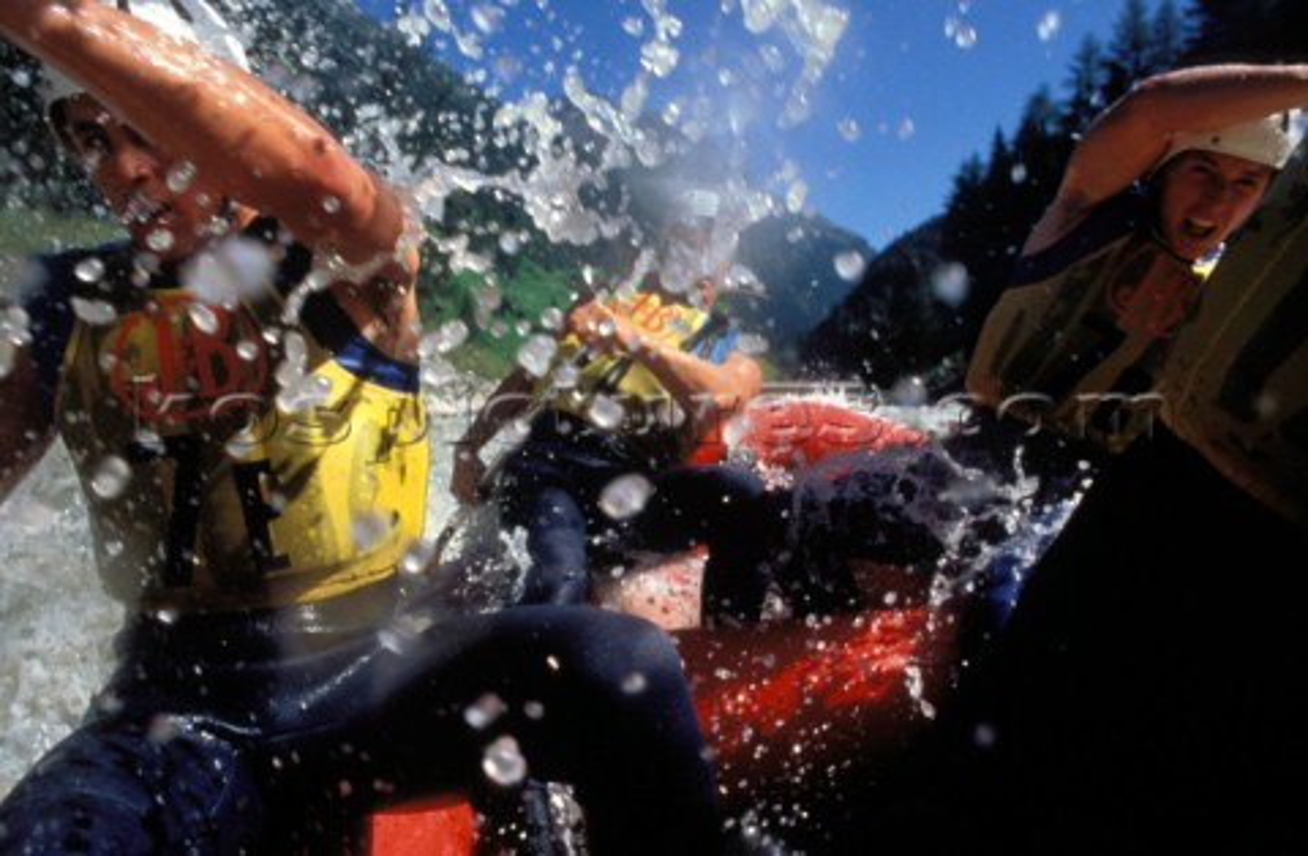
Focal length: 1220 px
Q1. What's the life jacket at (235, 440)'s width?
A1. Around 43 centimeters, I'd say.

Q2. how far away is the white helmet at (1243, 140) from the life jacket at (235, 440)
A2. That's roughly 157 centimeters.

Q3. Which is farther out, the white helmet at (1243, 140) or the life jacket at (235, 440)?
A3. The white helmet is the more distant one.

